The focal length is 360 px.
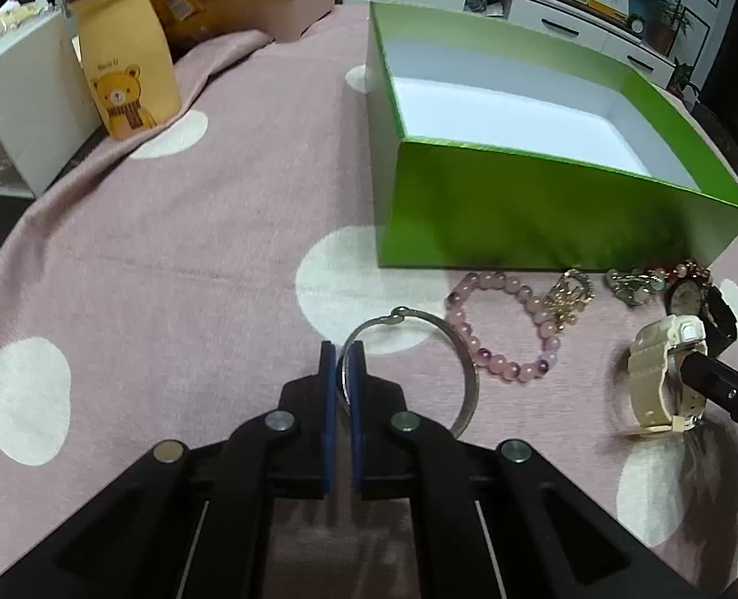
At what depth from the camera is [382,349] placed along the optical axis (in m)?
0.15

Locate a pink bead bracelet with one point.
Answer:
[504, 328]

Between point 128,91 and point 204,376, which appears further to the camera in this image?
point 128,91

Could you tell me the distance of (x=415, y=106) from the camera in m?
0.24

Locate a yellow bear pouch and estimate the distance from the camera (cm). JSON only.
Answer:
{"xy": [123, 66], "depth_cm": 15.9}

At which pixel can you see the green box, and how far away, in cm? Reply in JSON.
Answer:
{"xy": [542, 206], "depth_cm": 13.4}

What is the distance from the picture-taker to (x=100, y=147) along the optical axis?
0.653 feet

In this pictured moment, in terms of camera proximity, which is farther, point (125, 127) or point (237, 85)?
point (237, 85)

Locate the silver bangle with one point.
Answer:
[416, 356]

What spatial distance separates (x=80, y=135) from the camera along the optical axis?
0.20 m

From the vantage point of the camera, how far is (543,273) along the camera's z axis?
0.588 ft

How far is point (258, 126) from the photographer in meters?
0.22

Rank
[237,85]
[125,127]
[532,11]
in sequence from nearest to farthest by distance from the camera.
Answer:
[125,127], [237,85], [532,11]

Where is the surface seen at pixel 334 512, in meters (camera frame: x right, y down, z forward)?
(-0.011, 0.081, 0.117)

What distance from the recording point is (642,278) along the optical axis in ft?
0.56

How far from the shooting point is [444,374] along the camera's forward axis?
14.9cm

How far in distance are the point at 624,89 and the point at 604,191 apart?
0.27m

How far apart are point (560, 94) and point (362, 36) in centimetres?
22.7

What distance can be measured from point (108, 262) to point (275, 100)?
173 millimetres

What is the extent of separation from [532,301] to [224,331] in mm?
147

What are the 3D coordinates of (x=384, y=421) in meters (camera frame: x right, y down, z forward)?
(0.004, 0.029, 0.083)
